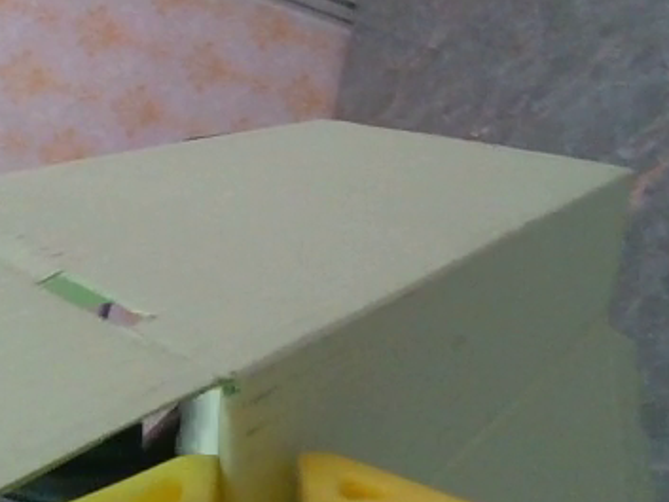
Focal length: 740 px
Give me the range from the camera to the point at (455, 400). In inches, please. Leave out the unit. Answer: 5.1
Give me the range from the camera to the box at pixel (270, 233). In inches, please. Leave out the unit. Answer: 5.0
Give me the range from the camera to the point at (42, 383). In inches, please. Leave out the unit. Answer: 3.1
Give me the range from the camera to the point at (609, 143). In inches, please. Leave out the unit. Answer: 18.3
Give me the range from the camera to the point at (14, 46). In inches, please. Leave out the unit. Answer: 28.5
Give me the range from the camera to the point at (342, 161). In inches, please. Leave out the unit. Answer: 7.2
